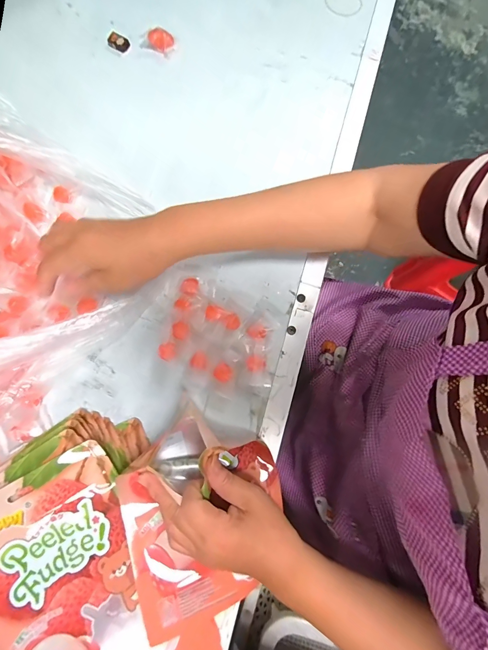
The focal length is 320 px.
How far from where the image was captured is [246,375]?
1.112 feet

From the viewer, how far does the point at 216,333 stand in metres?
0.350

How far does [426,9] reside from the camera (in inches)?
54.83

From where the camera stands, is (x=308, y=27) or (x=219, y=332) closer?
(x=219, y=332)

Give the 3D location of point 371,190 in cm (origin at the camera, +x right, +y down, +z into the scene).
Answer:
(11.2, -11.9, 27.9)

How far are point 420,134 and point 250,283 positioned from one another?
1.142 metres

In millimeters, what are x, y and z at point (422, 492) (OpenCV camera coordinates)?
(128, 120, 227)

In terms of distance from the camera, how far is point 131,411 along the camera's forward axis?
13.52 inches

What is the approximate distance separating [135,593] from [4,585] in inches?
4.64

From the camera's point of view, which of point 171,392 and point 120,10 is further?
point 120,10

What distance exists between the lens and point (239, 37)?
436 millimetres

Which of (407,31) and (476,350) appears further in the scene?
(407,31)

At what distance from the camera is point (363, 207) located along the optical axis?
28.3cm

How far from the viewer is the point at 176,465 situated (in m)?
0.311

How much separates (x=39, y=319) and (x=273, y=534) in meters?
0.311

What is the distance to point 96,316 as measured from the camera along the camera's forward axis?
0.322m

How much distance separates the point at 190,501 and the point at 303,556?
11.3 cm

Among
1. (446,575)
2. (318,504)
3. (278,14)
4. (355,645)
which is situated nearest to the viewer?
(446,575)

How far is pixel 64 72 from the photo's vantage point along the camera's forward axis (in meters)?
0.447

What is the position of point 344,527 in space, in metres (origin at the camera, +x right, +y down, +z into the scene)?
(0.115, 0.233, 0.364)

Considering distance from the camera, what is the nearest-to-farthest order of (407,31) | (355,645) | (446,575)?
(446,575), (355,645), (407,31)

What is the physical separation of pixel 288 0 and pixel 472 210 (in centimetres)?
45.7

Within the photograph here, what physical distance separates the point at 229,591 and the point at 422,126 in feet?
4.604
